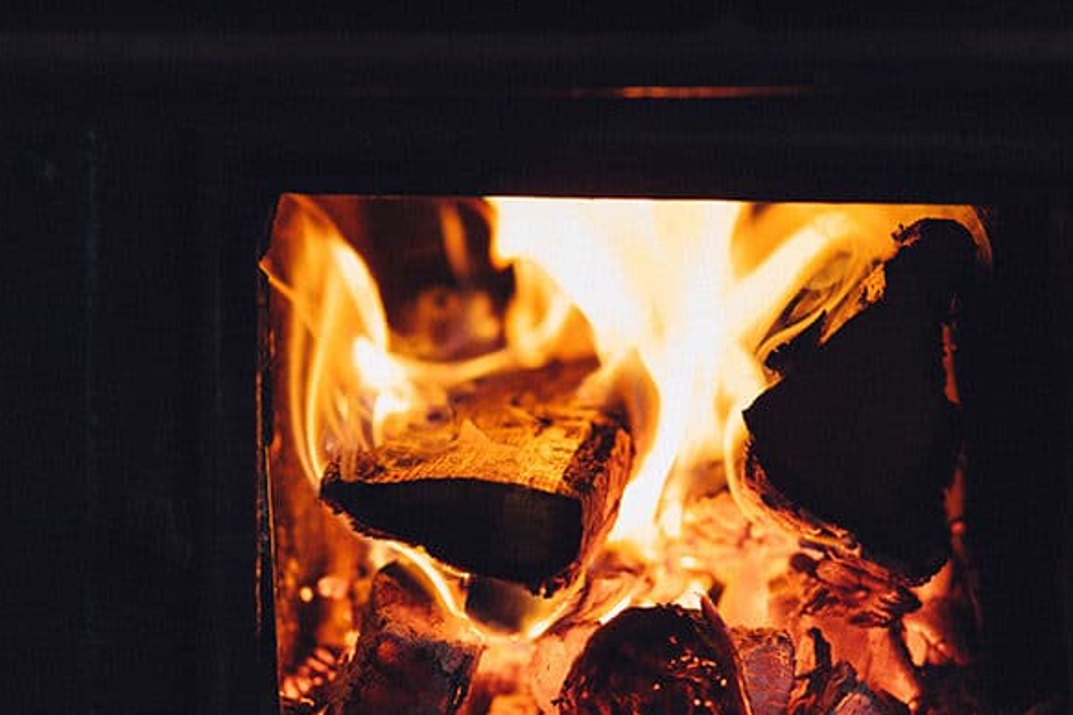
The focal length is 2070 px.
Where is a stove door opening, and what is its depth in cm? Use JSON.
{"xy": [624, 491], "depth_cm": 67.9}
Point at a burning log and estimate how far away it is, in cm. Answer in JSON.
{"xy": [871, 415], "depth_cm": 63.3}
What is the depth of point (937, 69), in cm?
58.8
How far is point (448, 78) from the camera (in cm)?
59.0
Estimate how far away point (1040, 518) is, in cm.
64.8
